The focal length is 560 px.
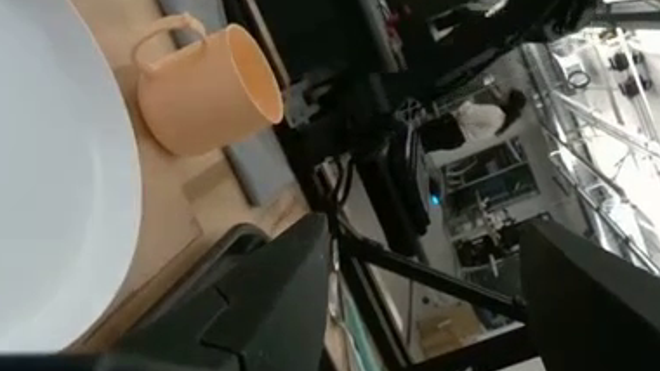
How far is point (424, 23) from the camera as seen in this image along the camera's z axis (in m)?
1.417

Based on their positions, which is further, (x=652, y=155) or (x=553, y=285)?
(x=652, y=155)

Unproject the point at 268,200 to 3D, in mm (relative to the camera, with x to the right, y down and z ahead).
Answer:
(-64, 15, 607)

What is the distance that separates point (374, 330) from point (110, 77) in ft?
1.733

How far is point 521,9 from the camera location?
23.53 inches

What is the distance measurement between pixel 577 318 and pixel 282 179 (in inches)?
23.54

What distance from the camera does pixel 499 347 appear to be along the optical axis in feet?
2.727

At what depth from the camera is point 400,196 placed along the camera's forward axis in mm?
1106

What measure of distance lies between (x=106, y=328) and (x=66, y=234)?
0.056 metres

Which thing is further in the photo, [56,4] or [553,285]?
[56,4]

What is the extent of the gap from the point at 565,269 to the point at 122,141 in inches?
14.35

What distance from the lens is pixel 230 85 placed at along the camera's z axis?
0.423 m

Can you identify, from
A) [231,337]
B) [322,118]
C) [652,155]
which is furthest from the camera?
[652,155]

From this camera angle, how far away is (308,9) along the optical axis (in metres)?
1.211

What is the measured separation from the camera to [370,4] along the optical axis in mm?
1195

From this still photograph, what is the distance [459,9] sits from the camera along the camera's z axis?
140.8cm

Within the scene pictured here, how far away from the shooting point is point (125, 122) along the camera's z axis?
0.404 m

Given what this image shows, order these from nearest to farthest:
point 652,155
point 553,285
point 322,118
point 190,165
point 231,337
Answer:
1. point 231,337
2. point 553,285
3. point 190,165
4. point 322,118
5. point 652,155

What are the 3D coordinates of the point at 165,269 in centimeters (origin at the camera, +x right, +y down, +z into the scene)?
(-11.1, 5.7, 39.9)

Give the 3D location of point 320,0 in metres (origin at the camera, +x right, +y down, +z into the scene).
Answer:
(-0.020, -0.398, 1.189)

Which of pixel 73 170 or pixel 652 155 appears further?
pixel 652 155

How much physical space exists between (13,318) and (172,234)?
15.0 centimetres

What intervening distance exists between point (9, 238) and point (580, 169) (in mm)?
5164
